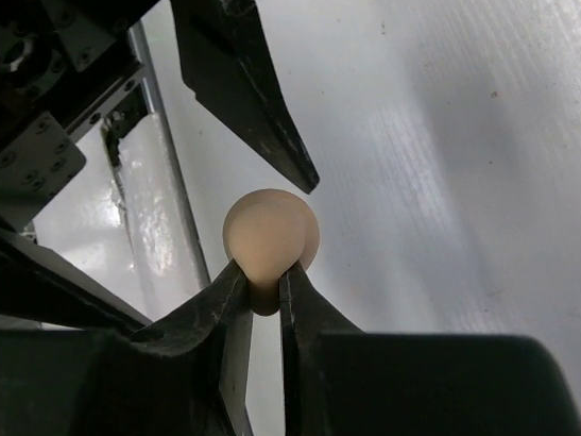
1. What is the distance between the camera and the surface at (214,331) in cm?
7.8
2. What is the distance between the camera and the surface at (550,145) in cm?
18.9
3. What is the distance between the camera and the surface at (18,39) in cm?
11.6
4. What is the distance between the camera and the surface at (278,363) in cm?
33.6
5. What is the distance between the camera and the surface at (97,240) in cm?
57.9
